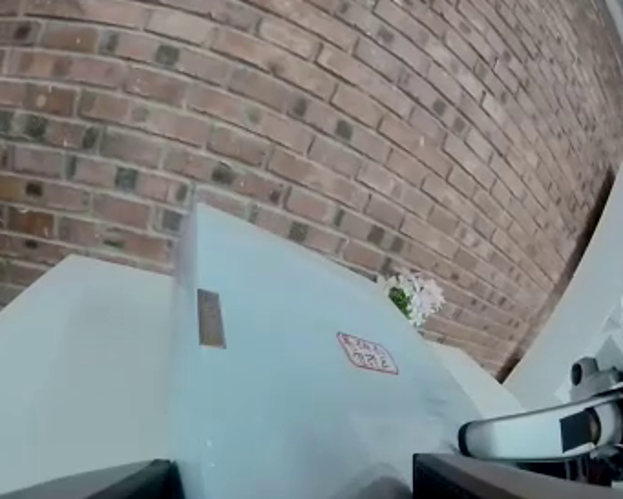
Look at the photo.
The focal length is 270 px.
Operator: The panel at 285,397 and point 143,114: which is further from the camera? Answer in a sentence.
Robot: Point 143,114 is farther.
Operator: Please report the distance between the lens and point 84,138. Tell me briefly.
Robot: 411 millimetres or so.
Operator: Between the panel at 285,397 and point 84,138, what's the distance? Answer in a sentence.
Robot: The distance is about 572 millimetres.
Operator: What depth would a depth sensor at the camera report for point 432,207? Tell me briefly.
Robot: Estimated at 726 millimetres.
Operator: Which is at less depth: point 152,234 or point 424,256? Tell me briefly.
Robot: Closer: point 152,234
